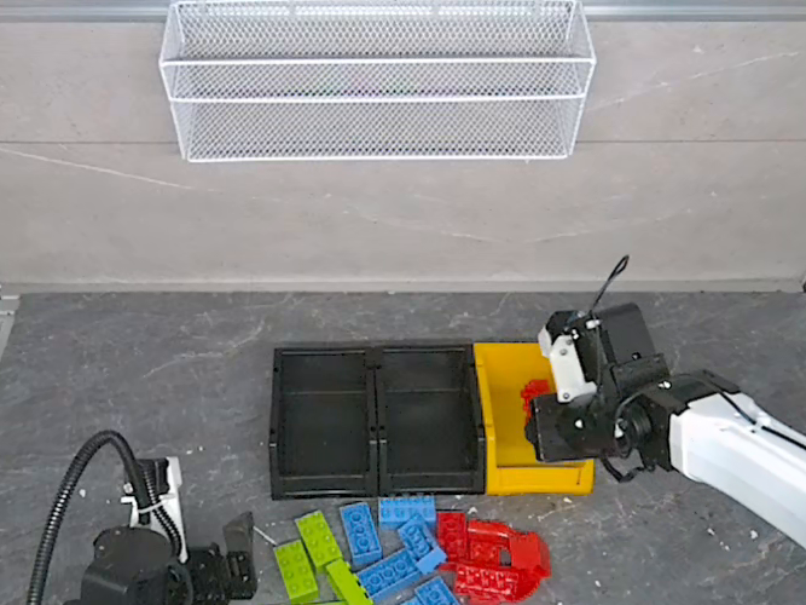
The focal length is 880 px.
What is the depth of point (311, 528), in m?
0.975
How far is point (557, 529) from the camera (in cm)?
99.7
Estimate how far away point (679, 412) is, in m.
0.666
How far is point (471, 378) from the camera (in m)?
1.040
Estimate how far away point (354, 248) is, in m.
1.219
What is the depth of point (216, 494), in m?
1.026
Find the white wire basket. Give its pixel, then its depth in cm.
(514, 92), 95.8 cm
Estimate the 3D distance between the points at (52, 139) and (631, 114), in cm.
70.6
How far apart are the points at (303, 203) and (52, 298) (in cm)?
38.3
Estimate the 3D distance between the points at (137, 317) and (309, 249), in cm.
25.4
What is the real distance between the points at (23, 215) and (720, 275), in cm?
97.6
